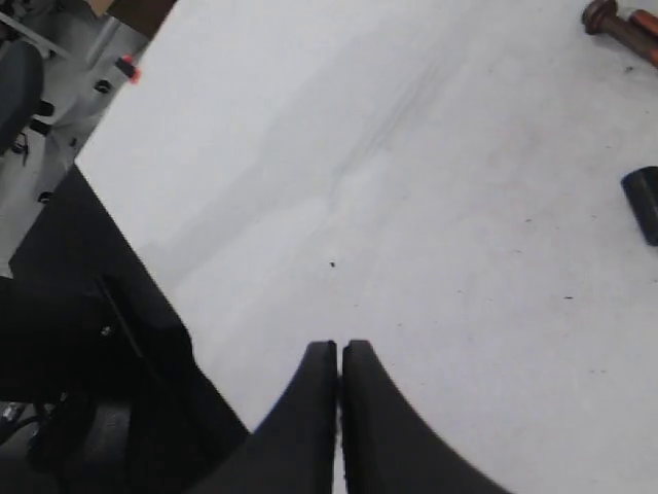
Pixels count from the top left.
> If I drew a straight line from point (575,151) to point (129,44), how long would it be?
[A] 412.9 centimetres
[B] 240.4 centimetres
[B]
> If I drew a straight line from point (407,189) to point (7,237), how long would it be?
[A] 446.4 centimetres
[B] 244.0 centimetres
[B]
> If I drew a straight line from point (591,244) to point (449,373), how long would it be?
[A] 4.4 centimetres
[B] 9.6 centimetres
[B]
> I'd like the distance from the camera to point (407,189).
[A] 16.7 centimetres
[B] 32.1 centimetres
[B]
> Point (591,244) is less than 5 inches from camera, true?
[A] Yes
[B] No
[B]
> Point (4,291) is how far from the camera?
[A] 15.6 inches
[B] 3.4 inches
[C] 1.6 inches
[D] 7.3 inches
[A]
